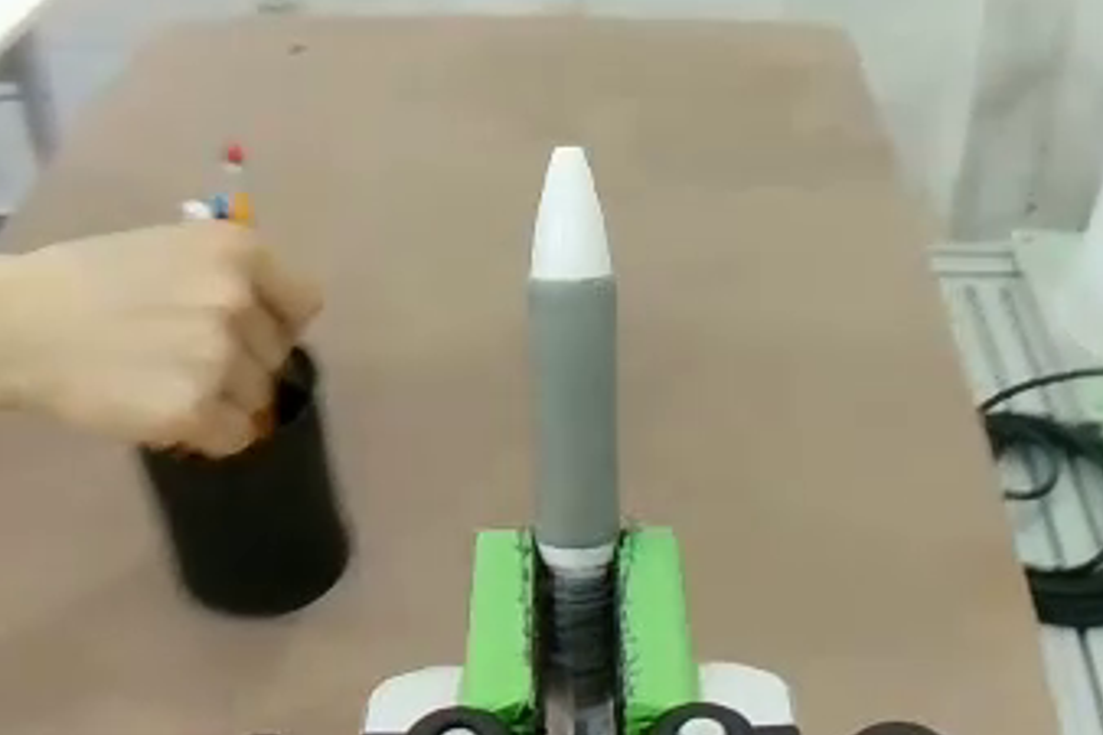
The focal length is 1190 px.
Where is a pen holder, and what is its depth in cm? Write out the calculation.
Location: (256, 524)
Edges: (165, 523), (326, 471)
Span in pixels = √((326 - 165)² + (523 - 471)²) = 169 px
Actual span ≈ 6.9 cm
Depth = focal length × actual span / span in pixels = 1190 × 6.9 / 169 = 48.6 cm
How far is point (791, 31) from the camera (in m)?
0.945
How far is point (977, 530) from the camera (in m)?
0.504
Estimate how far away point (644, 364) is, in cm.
60.6
